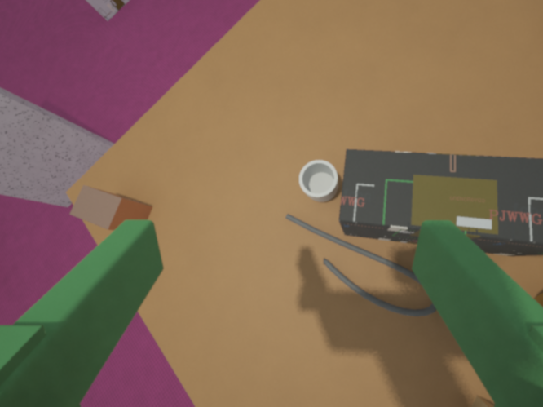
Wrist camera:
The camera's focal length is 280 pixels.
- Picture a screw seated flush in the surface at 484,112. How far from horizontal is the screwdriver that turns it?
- 90 degrees
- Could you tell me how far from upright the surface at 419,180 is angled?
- 90 degrees
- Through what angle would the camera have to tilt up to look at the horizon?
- 70 degrees
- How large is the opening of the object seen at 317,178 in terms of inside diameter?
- 0.034 m
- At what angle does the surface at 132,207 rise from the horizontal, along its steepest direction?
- 90 degrees
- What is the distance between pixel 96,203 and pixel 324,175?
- 0.274 m
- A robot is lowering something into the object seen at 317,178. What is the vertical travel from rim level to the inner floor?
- 0.030 m
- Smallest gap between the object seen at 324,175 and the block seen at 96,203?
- 0.209 m
